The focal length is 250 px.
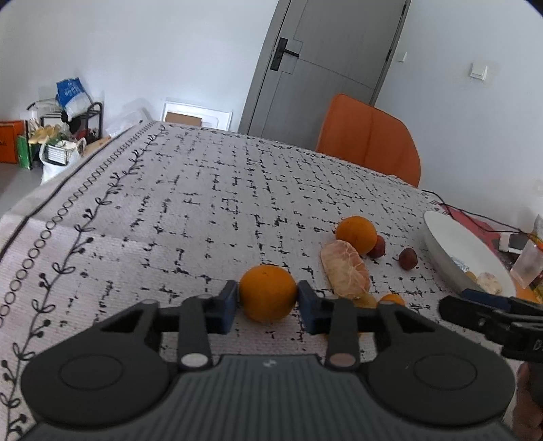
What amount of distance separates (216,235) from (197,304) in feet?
0.411

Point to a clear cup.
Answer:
(528, 266)

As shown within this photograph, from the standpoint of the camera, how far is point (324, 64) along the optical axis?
1413 mm

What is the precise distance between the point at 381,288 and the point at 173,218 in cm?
20.5

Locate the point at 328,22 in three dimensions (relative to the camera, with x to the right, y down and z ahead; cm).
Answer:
(38.5, -134.5, 122.7)

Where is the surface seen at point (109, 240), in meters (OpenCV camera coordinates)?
(-0.125, 0.011, 0.169)

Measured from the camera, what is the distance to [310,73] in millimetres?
1448

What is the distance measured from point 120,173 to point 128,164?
2.6 cm

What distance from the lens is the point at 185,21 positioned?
1127 millimetres

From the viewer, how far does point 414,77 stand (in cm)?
118.9

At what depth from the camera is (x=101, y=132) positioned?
1447 mm

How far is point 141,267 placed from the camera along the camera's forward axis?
0.529 feet

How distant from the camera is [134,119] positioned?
4.185 feet

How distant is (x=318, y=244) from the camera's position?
0.829ft

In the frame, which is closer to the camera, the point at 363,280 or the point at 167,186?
the point at 363,280

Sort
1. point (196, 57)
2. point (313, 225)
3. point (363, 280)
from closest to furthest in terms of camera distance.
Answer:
point (363, 280) < point (313, 225) < point (196, 57)

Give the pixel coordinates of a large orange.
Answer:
(268, 293)

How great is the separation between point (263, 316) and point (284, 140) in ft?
5.630

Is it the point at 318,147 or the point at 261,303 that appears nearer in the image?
the point at 261,303
